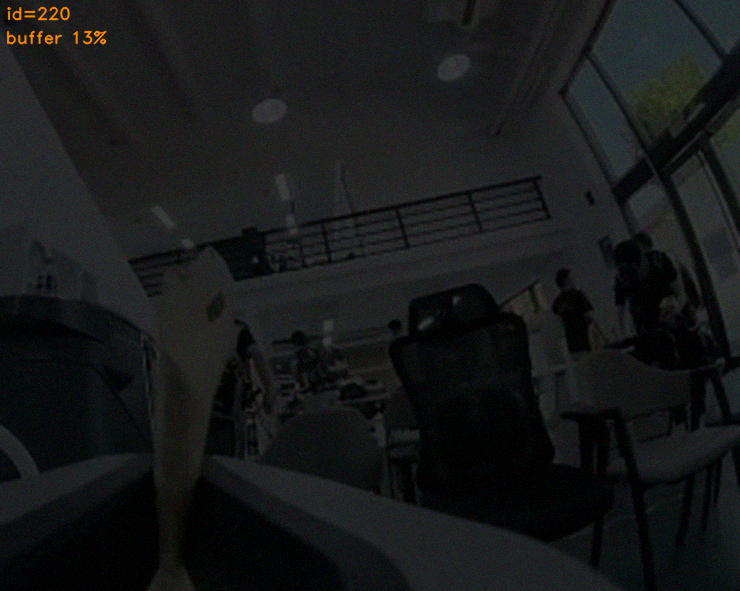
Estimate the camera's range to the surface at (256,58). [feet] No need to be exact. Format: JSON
{"estimate_ft": 17}

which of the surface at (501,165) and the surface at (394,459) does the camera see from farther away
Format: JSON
{"estimate": "surface at (501,165)"}

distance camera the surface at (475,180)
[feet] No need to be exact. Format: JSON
{"estimate_ft": 22}

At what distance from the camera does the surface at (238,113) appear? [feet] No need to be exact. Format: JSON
{"estimate_ft": 19}

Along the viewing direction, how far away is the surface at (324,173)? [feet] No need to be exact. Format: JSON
{"estimate_ft": 21}

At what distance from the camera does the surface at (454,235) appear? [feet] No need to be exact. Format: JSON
{"estimate_ft": 21}

